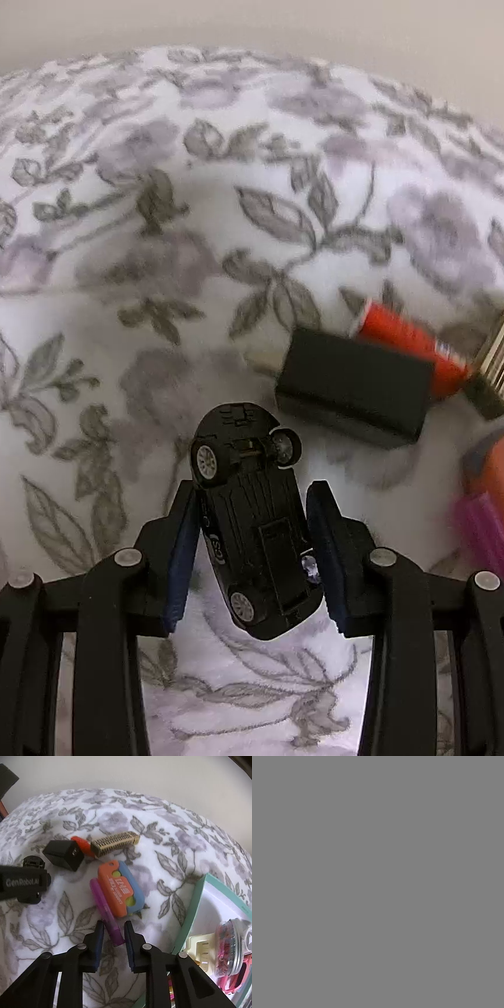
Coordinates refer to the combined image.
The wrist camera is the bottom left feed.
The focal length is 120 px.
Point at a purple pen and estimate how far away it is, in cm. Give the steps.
Location: (105, 909)
Endpoints: (91, 879), (120, 945)
Span in the image = sqrt((120 - 91)^2 + (945 - 879)^2) = 72 px
Real span: about 8.3 cm
Depth = focal length * real span / span in the image = 120 * 8.3 / 72 = 13.8 cm
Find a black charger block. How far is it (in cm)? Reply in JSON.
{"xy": [64, 855], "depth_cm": 13.6}
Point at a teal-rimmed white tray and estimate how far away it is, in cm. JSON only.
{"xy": [195, 903], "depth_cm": 11.7}
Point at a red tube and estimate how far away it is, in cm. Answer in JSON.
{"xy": [82, 844], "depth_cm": 16.0}
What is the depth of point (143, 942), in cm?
8.4
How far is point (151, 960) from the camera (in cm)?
6.1
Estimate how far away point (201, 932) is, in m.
0.12
